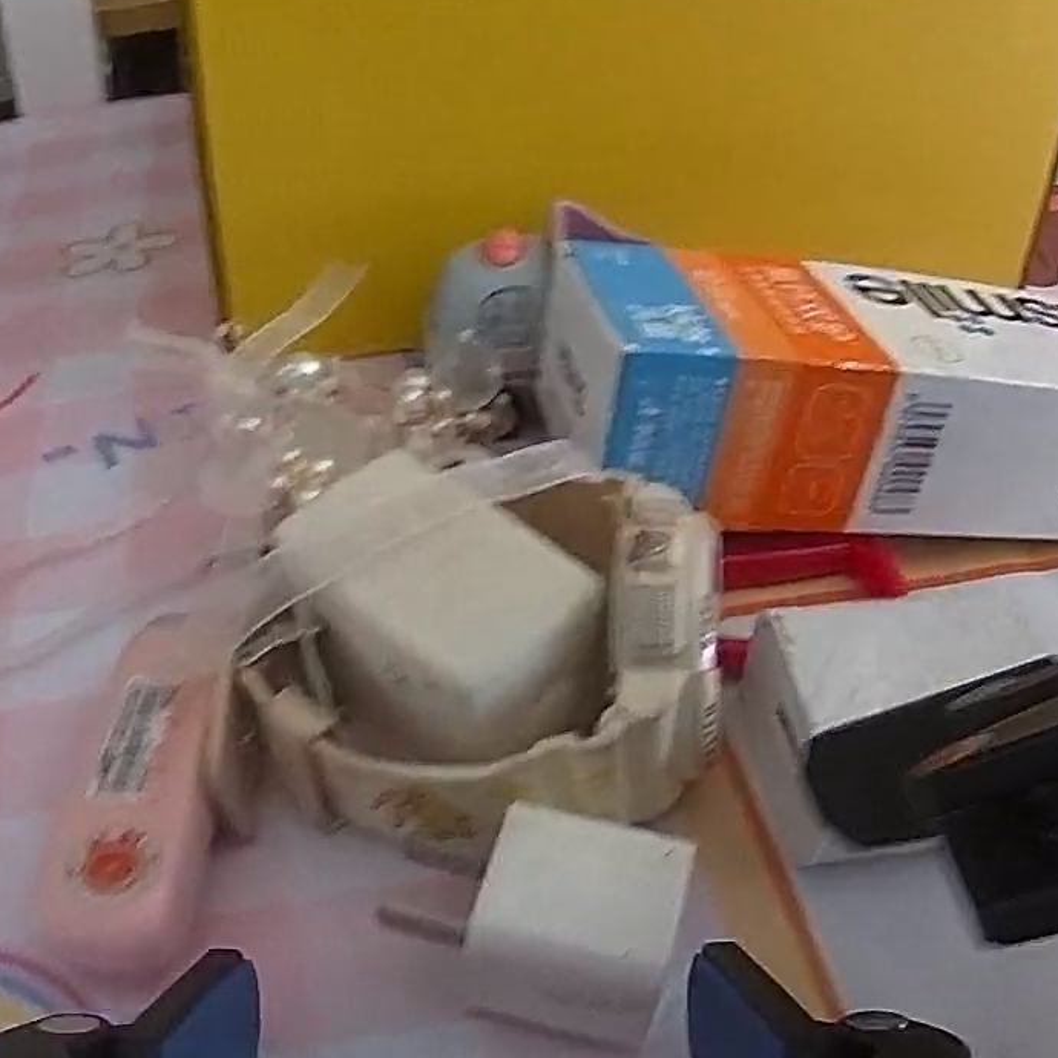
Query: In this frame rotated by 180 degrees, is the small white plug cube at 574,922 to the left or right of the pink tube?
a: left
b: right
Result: a
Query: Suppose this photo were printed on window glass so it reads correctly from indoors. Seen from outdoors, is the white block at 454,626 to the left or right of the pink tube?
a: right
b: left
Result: b
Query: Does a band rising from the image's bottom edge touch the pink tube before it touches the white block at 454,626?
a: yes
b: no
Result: a
